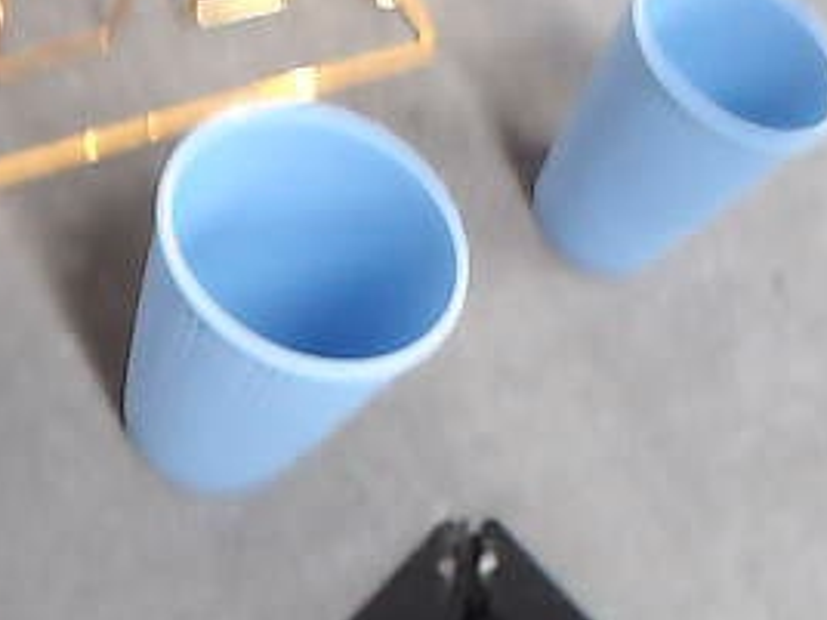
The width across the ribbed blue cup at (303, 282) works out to 3.1in.
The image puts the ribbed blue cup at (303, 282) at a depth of 16.9in.
